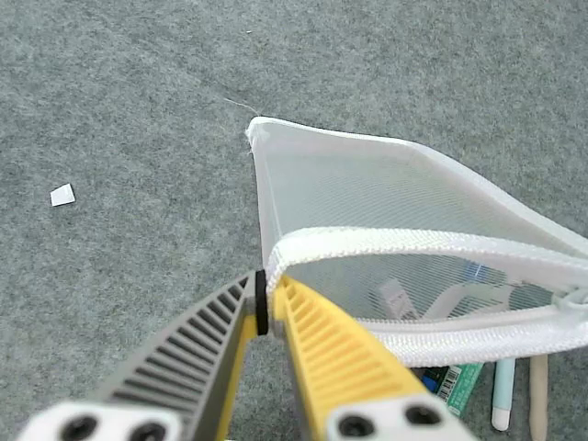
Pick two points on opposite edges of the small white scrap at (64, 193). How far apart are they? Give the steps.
Actual size ≈ 1.5 cm
Edge pixels: (50, 197), (73, 192)
Size in the image = √((73 - 50)² + (197 - 192)²) = 24 px
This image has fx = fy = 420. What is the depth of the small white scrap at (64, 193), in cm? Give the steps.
Depth = focal length · actual size / size in the image = 420 · 1.5 / 24 = 26.2 cm
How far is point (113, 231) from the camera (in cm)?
27.7
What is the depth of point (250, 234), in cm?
28.9
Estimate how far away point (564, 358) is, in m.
0.308
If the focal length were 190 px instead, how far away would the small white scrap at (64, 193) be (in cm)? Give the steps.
Depth = focal length · actual size / size in the image = 190 · 1.5 / 24 = 11.9 cm
